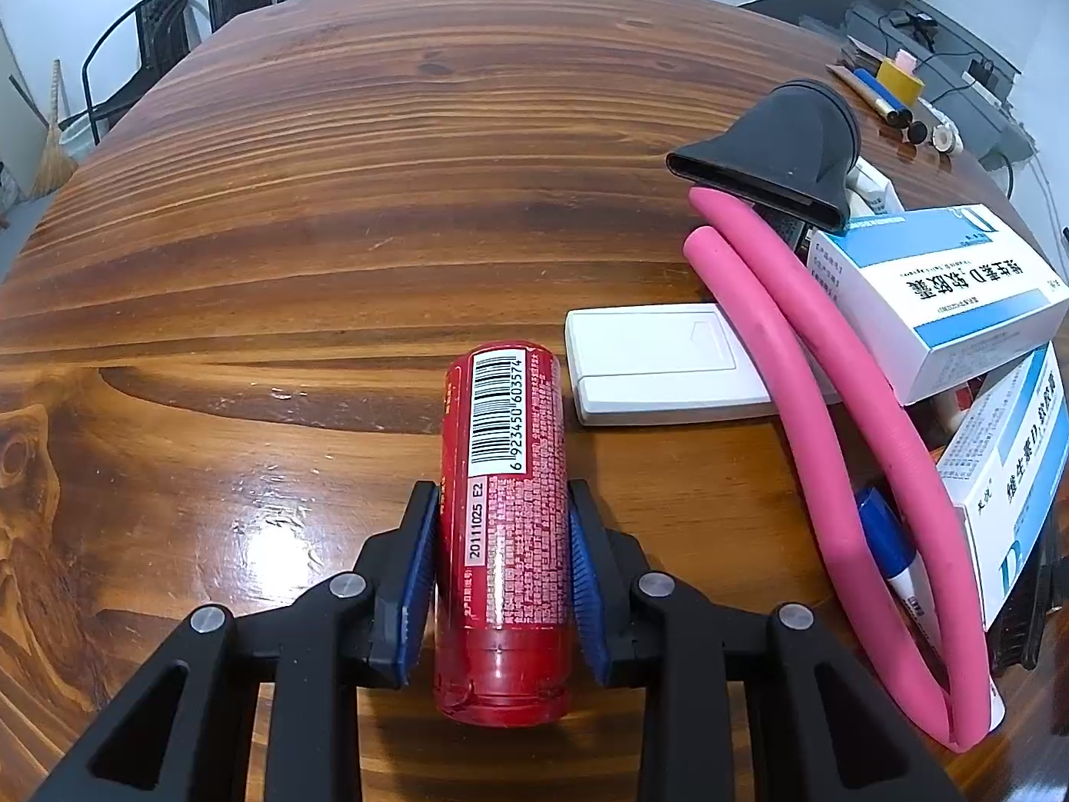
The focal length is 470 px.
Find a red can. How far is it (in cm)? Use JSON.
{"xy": [501, 606], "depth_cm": 8.8}
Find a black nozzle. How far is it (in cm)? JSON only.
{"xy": [787, 154], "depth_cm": 12.9}
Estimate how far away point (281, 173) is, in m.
0.21
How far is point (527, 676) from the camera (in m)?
0.08
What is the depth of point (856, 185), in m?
0.15
